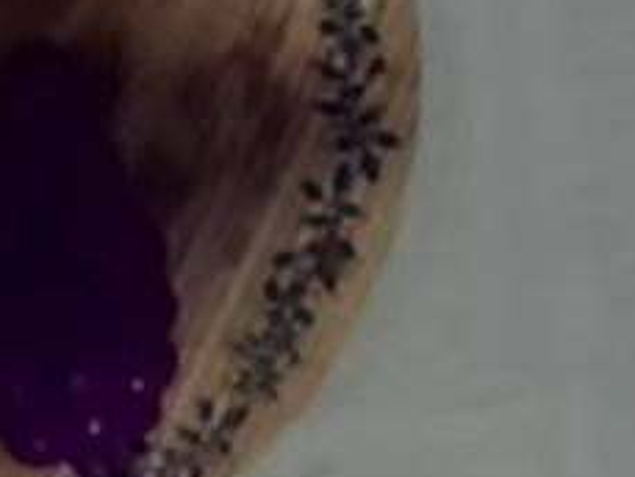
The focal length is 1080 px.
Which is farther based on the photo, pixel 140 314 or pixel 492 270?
pixel 492 270

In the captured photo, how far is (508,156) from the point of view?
1.138ft

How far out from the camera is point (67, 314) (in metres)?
0.259

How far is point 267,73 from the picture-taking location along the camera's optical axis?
1.024ft

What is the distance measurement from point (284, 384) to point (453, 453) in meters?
0.072

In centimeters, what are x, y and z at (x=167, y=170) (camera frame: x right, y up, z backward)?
(-4.3, 2.0, -31.0)

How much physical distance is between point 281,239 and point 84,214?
0.239 ft

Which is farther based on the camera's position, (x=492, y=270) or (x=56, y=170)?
(x=492, y=270)

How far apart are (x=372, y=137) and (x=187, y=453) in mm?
109

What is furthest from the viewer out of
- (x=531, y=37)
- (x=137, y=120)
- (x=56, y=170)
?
(x=531, y=37)

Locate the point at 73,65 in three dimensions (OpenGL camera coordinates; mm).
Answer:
(-68, 49, -295)

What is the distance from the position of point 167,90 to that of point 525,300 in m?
0.138

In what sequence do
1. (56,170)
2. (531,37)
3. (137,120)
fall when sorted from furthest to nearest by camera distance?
(531,37)
(137,120)
(56,170)

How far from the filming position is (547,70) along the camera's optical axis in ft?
1.139

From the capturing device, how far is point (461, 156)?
1.119 ft

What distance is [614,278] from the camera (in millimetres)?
368

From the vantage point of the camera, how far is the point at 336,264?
0.322 meters

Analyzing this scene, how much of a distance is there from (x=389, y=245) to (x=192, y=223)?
60mm

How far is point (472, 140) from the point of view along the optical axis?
1.121ft

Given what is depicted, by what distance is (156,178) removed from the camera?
1.013 ft

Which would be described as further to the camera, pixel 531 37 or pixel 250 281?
pixel 531 37

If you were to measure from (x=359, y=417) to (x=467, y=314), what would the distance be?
0.160ft

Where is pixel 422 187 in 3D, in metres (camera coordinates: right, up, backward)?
(0.033, 0.016, -0.338)
